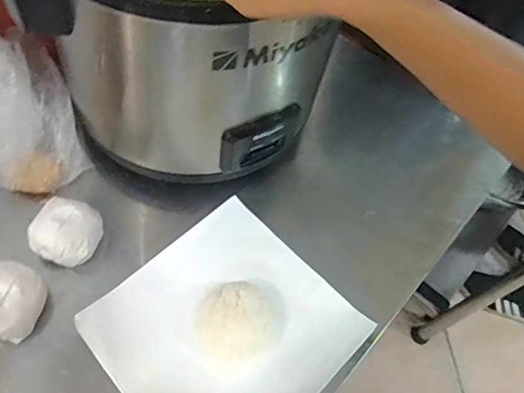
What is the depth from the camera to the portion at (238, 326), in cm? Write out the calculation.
Edges: (194, 321), (283, 321)
Real span across the line of sight: about 10.5 cm
Span in pixels = 283 - 194 = 89 px
Focal length: about 460 px
Distance = focal length * real span / span in pixels = 460 * 10.5 / 89 = 54.3 cm
